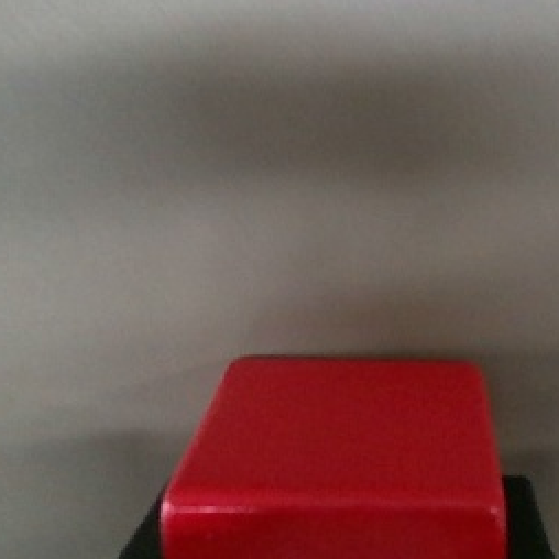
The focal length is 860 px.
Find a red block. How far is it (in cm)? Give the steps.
Position in the image: (333, 520)
Edges: (163, 538), (505, 538)
Size in the image = 505 - 163 = 342 px
Actual size ≈ 4.7 cm
Depth = focal length * actual size / size in the image = 860 * 4.7 / 342 = 11.8 cm
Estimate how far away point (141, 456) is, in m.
0.167
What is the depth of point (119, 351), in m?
0.162
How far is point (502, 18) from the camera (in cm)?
14.8
